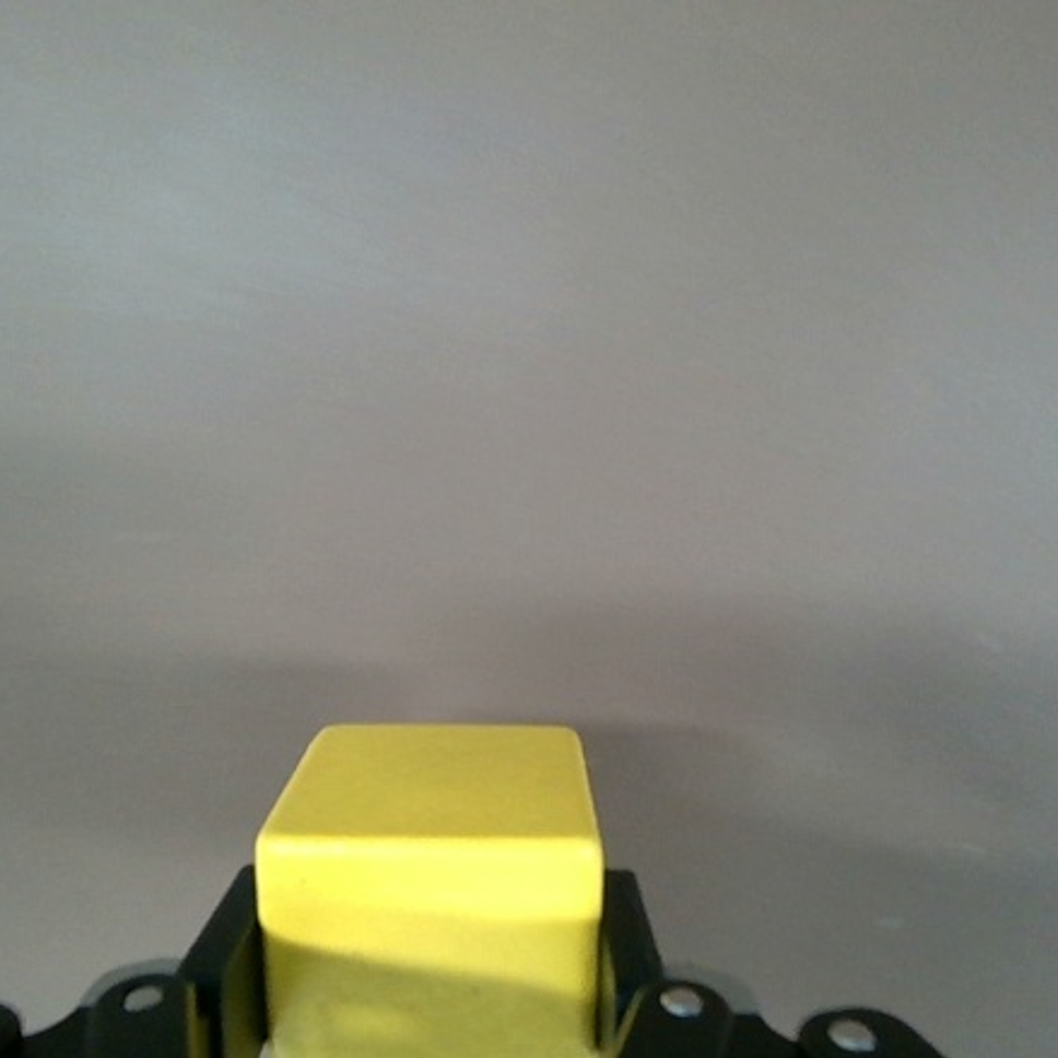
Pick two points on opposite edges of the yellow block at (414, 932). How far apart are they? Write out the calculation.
Real size: about 4.7 cm
Opposite edges: (266, 932), (596, 932)
Apparent size = 596 - 266 = 330 px
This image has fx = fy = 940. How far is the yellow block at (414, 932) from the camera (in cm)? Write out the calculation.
Distance from the camera = focal length * real size / apparent size = 940 * 4.7 / 330 = 13.4 cm
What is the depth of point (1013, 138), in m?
0.220
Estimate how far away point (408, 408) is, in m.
0.241
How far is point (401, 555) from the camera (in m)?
0.248
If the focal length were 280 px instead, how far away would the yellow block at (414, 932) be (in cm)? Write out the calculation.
Distance from the camera = focal length * real size / apparent size = 280 * 4.7 / 330 = 4.0 cm
